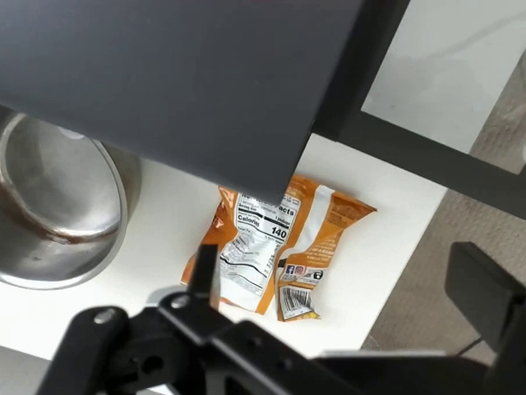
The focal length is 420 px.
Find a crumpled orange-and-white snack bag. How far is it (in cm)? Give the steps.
Pixel: (269, 249)
Edges: (259, 313), (304, 177)
Span in the image = sqrt((304 - 259)**2 + (313 - 177)**2) = 143 px
True span ~ 12.7 cm
Depth = focal length * true span / span in the image = 420 * 12.7 / 143 = 37.3 cm
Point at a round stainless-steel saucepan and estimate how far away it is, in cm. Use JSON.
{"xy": [14, 242], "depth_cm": 36.6}
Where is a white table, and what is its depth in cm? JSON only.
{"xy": [164, 231], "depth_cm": 39.6}
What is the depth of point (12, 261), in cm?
34.8
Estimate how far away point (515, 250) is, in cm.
120.5
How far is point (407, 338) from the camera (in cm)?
135.2
